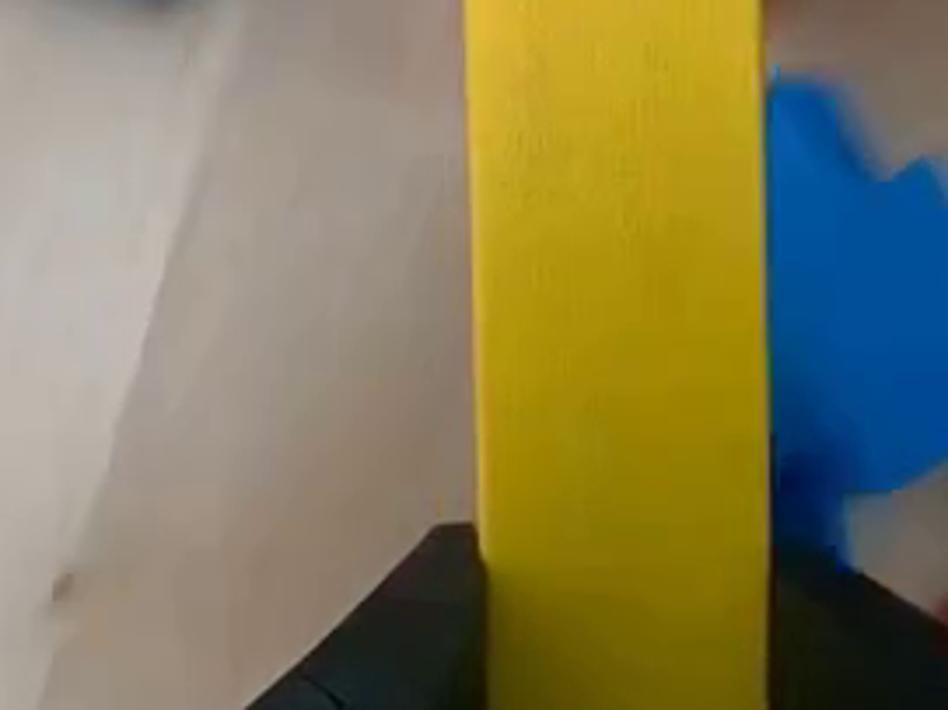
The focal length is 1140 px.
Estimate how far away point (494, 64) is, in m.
0.094
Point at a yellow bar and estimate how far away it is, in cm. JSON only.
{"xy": [613, 288], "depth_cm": 9.5}
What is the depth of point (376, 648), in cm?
8.0
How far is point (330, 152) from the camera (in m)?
0.177
